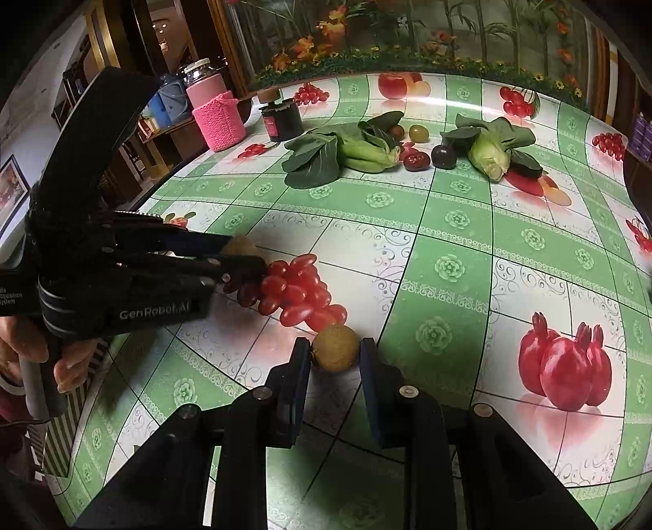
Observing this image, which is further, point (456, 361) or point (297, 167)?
point (297, 167)

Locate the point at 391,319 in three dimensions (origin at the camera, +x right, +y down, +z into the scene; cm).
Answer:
(3.3, 2.2, 13.8)

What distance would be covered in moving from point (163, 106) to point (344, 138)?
166.6 centimetres

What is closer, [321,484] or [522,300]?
[321,484]

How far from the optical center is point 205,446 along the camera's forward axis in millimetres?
55

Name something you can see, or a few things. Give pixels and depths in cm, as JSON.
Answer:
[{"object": "brown round fruit", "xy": [335, 348], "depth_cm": 10.9}]

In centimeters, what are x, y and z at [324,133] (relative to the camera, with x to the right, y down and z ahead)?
(-0.9, -16.4, 24.5)

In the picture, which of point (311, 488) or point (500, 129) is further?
point (500, 129)

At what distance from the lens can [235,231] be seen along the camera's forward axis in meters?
0.215

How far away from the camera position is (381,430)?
6.3 centimetres

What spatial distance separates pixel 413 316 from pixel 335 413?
6.8cm

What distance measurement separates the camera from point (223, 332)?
0.503 feet

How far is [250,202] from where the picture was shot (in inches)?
9.50

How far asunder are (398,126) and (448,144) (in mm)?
83

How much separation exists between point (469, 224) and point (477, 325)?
0.282ft

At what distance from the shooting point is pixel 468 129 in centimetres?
19.8

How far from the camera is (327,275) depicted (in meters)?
0.164

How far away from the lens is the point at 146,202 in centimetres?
33.1
